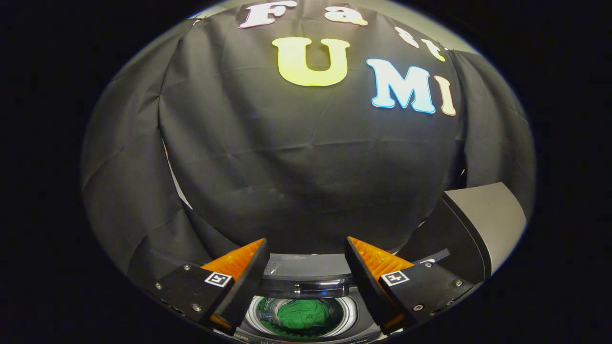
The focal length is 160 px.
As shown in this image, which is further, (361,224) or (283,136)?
(361,224)

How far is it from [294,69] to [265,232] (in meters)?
0.859

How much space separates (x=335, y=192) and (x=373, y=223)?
361mm

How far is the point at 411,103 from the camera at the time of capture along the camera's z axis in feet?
1.789

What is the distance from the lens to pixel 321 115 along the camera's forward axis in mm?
563

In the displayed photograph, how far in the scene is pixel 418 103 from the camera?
54.1 centimetres

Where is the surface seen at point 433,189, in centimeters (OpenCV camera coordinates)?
(79.6, 8.1, 77.8)

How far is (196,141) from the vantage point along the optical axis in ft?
1.482

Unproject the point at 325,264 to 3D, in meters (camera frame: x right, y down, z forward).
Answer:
(0.034, 0.221, 0.301)

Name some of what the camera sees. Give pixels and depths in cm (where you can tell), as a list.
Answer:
- dark glossy panel [306,288]
- booth [306,157]: 62.4 cm

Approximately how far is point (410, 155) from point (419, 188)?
0.260 meters

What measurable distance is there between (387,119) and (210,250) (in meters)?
1.076

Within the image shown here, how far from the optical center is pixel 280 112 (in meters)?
0.525

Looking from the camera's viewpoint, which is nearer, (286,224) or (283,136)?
(283,136)

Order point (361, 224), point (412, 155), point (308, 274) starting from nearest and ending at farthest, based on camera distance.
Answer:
point (308, 274)
point (412, 155)
point (361, 224)

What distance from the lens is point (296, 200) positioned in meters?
0.704

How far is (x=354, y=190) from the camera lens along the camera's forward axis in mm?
723

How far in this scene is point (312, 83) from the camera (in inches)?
19.73
